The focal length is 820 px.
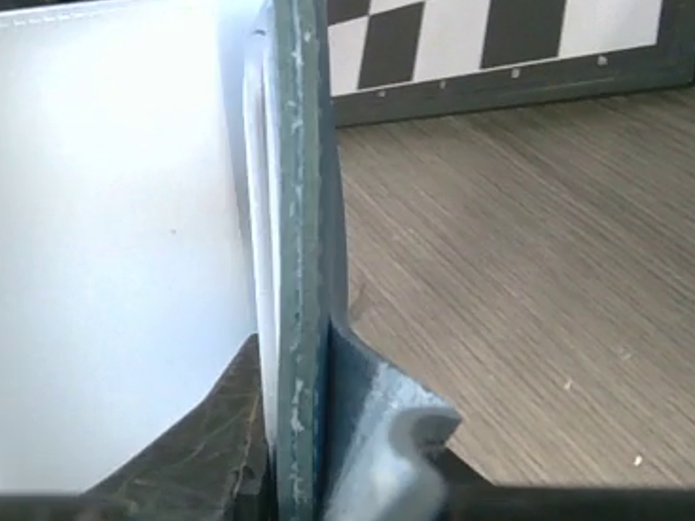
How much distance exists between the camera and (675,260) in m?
0.259

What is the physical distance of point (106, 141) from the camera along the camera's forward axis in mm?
141

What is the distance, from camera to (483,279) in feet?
1.038

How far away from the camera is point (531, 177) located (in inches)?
12.13

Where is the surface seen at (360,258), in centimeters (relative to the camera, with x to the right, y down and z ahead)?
(0.6, -0.1, 37.2)

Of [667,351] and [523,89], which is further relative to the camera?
[523,89]

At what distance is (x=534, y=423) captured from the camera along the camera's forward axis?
287 millimetres

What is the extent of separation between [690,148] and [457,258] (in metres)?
0.099

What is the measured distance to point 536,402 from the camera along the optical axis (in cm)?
28.8

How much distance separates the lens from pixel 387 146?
37.3 centimetres

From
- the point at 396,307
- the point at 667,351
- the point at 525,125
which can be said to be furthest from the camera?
the point at 396,307

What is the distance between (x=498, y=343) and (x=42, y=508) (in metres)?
0.282

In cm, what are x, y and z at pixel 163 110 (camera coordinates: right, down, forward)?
(-3.2, -2.6, 14.0)

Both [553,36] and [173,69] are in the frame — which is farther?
[553,36]

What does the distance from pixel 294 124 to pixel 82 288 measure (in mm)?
72

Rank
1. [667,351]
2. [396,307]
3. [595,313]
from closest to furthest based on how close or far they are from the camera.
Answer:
1. [667,351]
2. [595,313]
3. [396,307]

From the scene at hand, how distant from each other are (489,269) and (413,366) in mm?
52

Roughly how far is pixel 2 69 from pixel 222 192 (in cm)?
4.3

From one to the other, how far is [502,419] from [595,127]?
109 mm

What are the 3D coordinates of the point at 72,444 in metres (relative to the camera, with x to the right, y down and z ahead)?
(-0.052, 0.035, 0.154)

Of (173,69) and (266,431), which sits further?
(173,69)

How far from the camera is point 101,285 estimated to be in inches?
5.77

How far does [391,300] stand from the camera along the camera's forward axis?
353 mm
